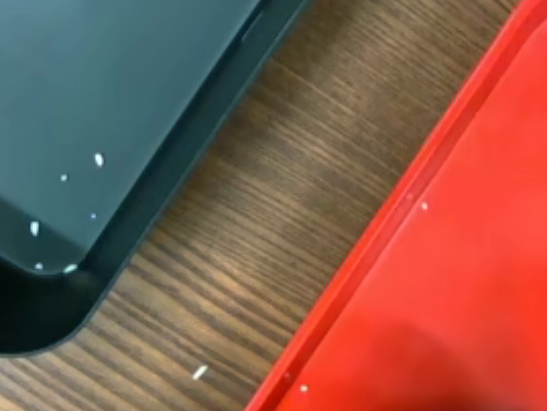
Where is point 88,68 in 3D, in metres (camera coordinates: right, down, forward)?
(-0.055, -0.041, 0.204)

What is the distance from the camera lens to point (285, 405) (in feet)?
0.758

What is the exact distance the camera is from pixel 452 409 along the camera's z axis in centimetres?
23.6

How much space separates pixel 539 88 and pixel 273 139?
89 millimetres

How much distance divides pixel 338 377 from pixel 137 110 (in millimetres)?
113

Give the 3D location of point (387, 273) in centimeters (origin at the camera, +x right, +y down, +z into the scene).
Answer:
(3.9, 2.3, 22.4)

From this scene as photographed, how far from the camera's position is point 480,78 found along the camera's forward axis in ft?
0.651

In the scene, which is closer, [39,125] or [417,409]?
[39,125]

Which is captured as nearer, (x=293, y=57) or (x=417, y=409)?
(x=293, y=57)

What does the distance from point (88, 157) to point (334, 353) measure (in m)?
0.104

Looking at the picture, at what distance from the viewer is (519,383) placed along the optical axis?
236mm

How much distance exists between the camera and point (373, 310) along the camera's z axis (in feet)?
0.741

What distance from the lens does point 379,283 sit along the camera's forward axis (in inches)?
8.83

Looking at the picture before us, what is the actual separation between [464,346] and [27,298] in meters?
0.148

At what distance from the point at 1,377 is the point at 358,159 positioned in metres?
0.141

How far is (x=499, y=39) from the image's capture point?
0.644 ft

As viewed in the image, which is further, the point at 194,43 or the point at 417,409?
the point at 417,409

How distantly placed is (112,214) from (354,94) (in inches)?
3.38

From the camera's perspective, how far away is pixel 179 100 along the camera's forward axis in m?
0.208

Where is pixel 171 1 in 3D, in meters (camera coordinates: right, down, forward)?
(-0.030, -0.060, 0.202)

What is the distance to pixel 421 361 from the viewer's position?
231mm
